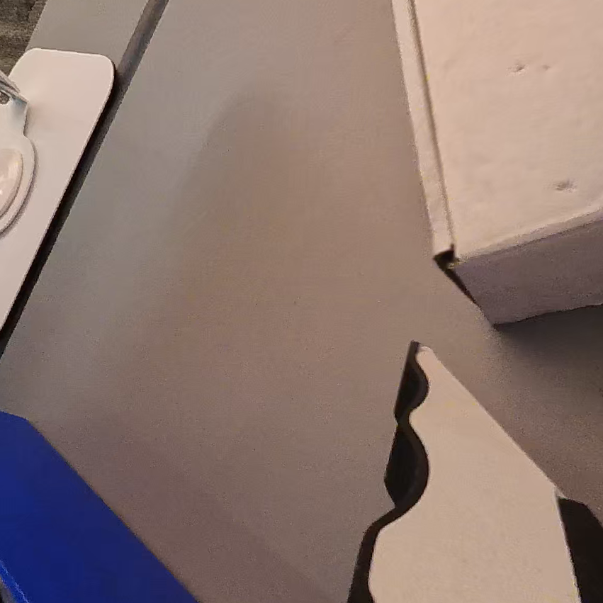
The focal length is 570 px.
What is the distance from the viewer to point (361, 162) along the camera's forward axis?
27.1cm

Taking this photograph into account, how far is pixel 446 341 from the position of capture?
0.734ft

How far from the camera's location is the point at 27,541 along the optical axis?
0.600 ft

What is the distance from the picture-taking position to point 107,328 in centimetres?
32.4

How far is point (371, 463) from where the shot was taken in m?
0.22

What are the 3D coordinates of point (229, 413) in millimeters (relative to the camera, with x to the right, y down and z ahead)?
(-35, 54, 259)

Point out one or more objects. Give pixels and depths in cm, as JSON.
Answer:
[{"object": "bench", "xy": [238, 226], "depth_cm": 29.6}, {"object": "blue bin", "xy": [114, 578], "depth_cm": 19.9}]

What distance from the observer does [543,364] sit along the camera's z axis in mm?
206

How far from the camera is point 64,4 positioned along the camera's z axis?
1.563 feet

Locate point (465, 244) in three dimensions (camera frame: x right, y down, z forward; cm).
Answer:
(4.2, -1.3, 17.4)

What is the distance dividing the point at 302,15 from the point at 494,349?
204 millimetres

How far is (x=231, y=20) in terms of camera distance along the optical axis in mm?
352
